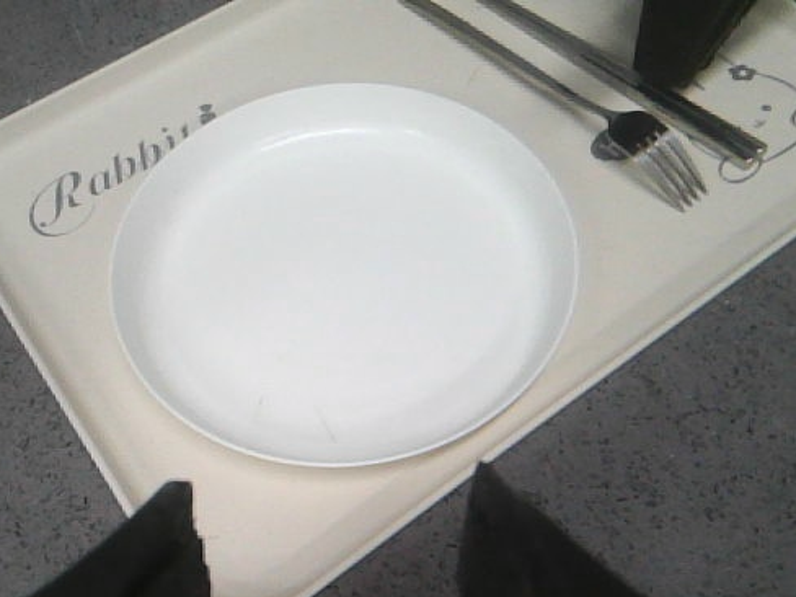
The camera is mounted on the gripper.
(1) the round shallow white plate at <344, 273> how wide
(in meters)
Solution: about 0.182 m
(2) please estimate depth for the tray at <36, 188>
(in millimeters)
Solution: about 368 mm
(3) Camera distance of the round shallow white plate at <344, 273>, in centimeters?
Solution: about 33.1 cm
